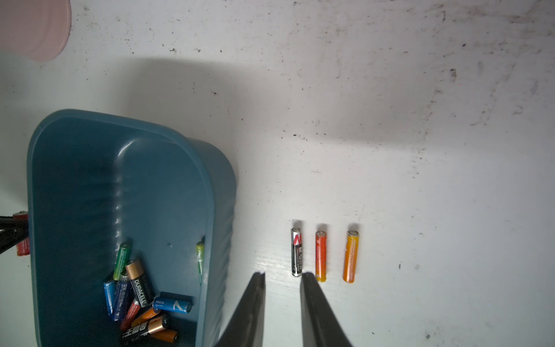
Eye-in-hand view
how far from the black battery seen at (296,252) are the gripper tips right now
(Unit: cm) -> 8.8 cm
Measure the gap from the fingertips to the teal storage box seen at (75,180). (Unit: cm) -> 21.5 cm
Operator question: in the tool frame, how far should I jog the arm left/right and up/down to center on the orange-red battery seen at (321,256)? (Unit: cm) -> 3.9 cm right / 5.4 cm down
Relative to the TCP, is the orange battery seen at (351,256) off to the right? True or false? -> true
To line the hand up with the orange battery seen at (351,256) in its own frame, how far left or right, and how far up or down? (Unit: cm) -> 6.4 cm right / 5.0 cm down
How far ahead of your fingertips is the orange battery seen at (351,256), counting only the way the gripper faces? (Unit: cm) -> 6.1 cm
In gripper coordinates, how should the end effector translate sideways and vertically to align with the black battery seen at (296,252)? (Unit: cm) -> 1.6 cm right / 5.3 cm down
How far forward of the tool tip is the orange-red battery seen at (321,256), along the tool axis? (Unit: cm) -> 6.5 cm
